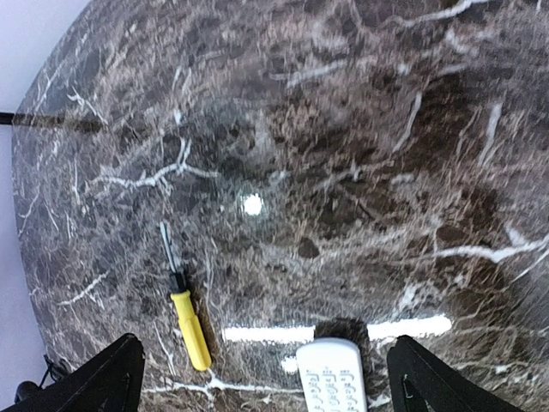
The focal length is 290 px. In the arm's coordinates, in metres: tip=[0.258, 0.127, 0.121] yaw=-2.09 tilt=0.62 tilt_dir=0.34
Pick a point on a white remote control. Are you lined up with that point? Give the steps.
White remote control: at (328, 360)
Where the gripper would land if lowered straight down: (347, 274)
Error right in the image ~ -0.003 m
Error up in the image ~ -0.057 m
Image right, in the arm's axes = (cos(yaw), sin(yaw)) = (cos(-2.09), sin(-2.09)) = (-0.496, -0.868)
Image up, in the arm's axes = (-sin(yaw), cos(yaw)) = (0.868, -0.496)
Move = error right * image right + error up * image up = -0.003 * (-0.496, -0.868) + (-0.057) * (0.868, -0.496) = (-0.048, 0.031) m
Goal = tip + move = (0.258, 0.127) + (-0.048, 0.031) = (0.210, 0.158) m
Distance to move = sqrt((-0.048)**2 + 0.031**2) = 0.057 m
Lined up (within 0.02 m)? 0.057 >= 0.02, so no
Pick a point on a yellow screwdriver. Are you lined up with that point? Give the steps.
Yellow screwdriver: at (190, 324)
Where the gripper would land if lowered straight down: (347, 274)
Error right in the image ~ -0.138 m
Error up in the image ~ -0.064 m
Image right, in the arm's axes = (cos(yaw), sin(yaw)) = (cos(-2.09), sin(-2.09)) = (-0.496, -0.868)
Image up, in the arm's axes = (-sin(yaw), cos(yaw)) = (0.868, -0.496)
Move = error right * image right + error up * image up = -0.138 * (-0.496, -0.868) + (-0.064) * (0.868, -0.496) = (0.013, 0.152) m
Goal = tip + move = (0.258, 0.127) + (0.013, 0.152) = (0.271, 0.279) m
Distance to move = sqrt(0.013**2 + 0.152**2) = 0.153 m
Lined up (within 0.02 m)? 0.153 >= 0.02, so no
